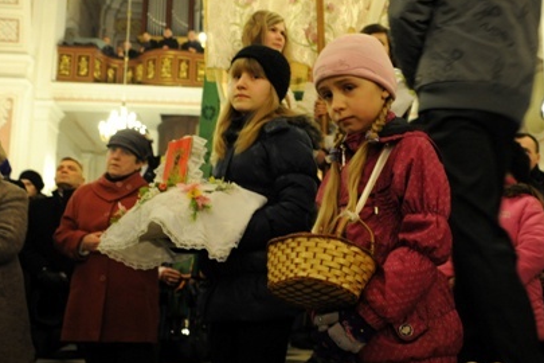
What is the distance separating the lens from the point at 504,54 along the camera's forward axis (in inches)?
67.7

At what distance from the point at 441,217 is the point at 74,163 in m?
4.24

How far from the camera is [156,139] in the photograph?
16.5m

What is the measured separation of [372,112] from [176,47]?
14.1 m

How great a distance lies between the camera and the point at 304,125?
2116mm

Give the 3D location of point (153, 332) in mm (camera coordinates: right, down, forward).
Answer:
(-682, 879, 3307)

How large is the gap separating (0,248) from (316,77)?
2.31 m

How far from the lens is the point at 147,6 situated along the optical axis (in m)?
18.4

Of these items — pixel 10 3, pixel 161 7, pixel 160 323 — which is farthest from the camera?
pixel 161 7

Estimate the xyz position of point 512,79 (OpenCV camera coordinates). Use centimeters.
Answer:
(74, -31, 171)

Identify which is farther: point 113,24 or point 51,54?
point 113,24

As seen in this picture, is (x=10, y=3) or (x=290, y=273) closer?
(x=290, y=273)

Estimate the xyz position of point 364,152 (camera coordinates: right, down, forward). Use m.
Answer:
(0.23, -0.07, 1.39)

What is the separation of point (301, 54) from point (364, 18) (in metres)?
0.54

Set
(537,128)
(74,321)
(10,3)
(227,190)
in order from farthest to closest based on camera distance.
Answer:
(10,3), (537,128), (74,321), (227,190)

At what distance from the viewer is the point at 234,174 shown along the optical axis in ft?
6.78

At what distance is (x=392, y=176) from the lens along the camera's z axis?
4.36 ft

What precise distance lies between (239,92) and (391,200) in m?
0.98

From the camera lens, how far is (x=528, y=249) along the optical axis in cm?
232

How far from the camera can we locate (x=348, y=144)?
147 centimetres

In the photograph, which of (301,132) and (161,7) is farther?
(161,7)

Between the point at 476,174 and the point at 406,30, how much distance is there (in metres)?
0.54

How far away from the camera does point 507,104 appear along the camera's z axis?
1.69 metres
